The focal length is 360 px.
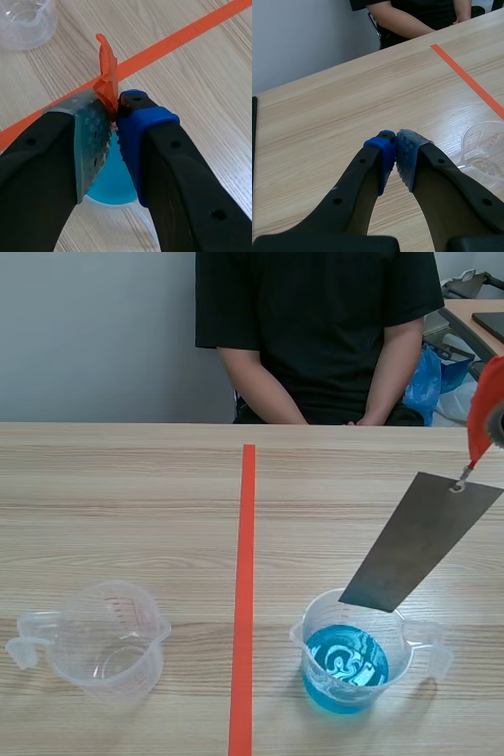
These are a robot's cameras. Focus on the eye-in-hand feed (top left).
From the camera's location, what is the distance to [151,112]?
10.8 cm

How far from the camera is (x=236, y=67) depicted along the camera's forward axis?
45.3 cm

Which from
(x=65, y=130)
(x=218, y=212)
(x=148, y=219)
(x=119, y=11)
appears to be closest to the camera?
(x=218, y=212)

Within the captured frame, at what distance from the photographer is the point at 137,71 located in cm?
44.5

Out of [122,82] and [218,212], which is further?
[122,82]

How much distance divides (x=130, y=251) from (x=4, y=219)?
13.36 inches

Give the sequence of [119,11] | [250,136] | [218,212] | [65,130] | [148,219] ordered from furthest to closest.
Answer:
[119,11] → [250,136] → [148,219] → [65,130] → [218,212]

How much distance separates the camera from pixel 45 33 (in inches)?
16.31

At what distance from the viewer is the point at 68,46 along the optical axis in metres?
0.448

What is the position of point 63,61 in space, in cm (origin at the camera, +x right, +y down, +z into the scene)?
(-7.8, -8.1, 44.3)

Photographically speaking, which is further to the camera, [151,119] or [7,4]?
[7,4]

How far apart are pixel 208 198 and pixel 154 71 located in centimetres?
38.5

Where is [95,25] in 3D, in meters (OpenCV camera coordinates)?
(-0.040, -0.131, 0.458)

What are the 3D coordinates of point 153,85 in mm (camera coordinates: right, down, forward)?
(34, -50, 441)

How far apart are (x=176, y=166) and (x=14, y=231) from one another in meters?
0.037

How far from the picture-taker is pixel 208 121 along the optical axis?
0.434m

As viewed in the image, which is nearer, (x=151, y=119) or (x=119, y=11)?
(x=151, y=119)

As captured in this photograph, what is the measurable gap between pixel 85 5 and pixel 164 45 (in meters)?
0.119

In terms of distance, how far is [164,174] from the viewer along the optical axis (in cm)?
8.5

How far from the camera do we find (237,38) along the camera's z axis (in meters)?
0.465

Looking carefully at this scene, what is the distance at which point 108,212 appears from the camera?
1.317 ft

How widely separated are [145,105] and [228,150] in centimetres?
33.5
